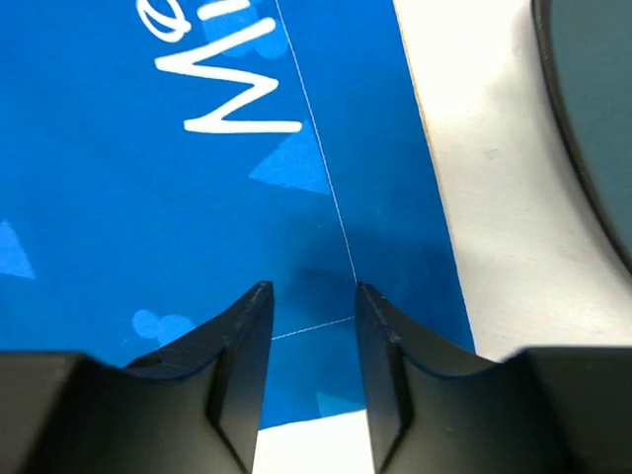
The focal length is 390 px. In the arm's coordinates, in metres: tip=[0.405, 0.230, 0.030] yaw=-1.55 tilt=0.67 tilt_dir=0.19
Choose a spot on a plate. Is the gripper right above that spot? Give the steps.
Plate: pixel (602, 118)
Spot straight below the gripper: (321, 270)
Error right in the picture ≈ 0.100 m
Error up in the picture ≈ 0.062 m
Picture right, in the arm's axes = (cos(yaw), sin(yaw)) = (cos(-1.55), sin(-1.55)) = (0.021, -1.000)
Picture up, in the arm's axes = (-sin(yaw), cos(yaw)) = (1.000, 0.021)
Move = error right × picture right + error up × picture up = 0.100 × (0.021, -1.000) + 0.062 × (1.000, 0.021) = (0.064, -0.099) m
Target = tip + move = (0.405, 0.230) + (0.064, -0.099) = (0.469, 0.131) m
Distance to move = √(0.064² + (-0.099)²) = 0.118 m
Lined up (within 0.02 m)? 0.118 ≥ 0.02, so no
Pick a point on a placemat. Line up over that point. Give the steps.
Placemat: pixel (148, 227)
Spot straight below the gripper: (321, 270)
Error right in the picture ≈ -0.082 m
Error up in the picture ≈ 0.019 m
Picture right, in the arm's axes = (cos(yaw), sin(yaw)) = (cos(-1.55), sin(-1.55)) = (0.021, -1.000)
Picture up, in the arm's axes = (-sin(yaw), cos(yaw)) = (1.000, 0.021)
Move = error right × picture right + error up × picture up = -0.082 × (0.021, -1.000) + 0.019 × (1.000, 0.021) = (0.017, 0.082) m
Target = tip + move = (0.405, 0.230) + (0.017, 0.082) = (0.422, 0.312) m
Distance to move = √(0.017² + 0.082²) = 0.084 m
Lined up before the move (within 0.02 m)? 0.084 ≥ 0.02, so no
